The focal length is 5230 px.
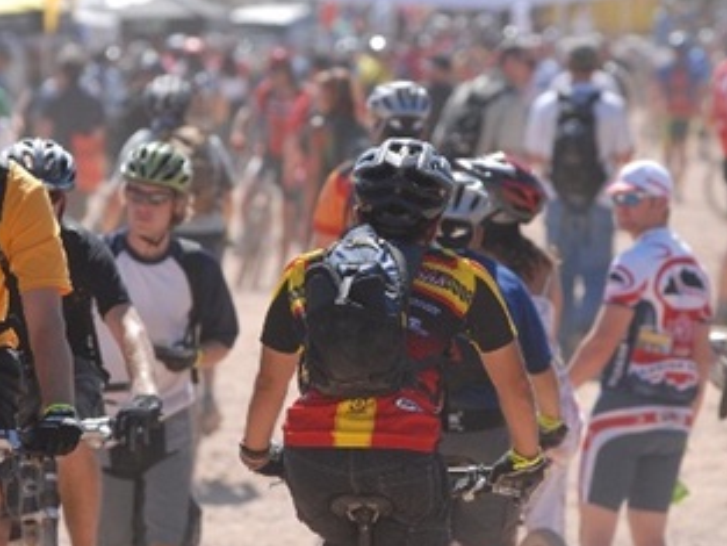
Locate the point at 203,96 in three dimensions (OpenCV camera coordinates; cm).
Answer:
(-137, -151, 4471)

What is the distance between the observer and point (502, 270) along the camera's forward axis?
15461 millimetres

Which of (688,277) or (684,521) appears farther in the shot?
(684,521)

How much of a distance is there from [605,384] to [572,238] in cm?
1425

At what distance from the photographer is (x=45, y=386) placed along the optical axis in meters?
13.4

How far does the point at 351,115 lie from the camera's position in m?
35.6

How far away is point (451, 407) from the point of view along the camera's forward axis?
15.6 metres

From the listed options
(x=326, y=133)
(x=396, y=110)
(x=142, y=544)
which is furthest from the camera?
(x=326, y=133)

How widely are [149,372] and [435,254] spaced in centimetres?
219

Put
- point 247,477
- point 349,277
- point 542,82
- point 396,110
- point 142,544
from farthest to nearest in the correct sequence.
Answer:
point 542,82
point 247,477
point 396,110
point 142,544
point 349,277

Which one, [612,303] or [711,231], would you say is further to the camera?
[711,231]

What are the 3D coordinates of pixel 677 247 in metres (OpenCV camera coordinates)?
(1.12, -0.09, 18.70)

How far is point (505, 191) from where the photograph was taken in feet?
57.2

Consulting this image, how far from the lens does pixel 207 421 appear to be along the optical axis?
27.3m

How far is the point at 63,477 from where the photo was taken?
53.0 ft

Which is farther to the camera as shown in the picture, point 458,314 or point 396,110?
point 396,110

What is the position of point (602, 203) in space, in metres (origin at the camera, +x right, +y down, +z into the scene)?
(1.50, -0.44, 32.88)

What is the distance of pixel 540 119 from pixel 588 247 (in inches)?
42.9

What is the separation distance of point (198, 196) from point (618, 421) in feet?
26.8

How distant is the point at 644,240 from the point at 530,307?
12.5 feet

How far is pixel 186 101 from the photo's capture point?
2672 cm

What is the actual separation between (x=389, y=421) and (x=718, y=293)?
77.1ft

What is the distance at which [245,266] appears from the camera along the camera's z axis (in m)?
45.2
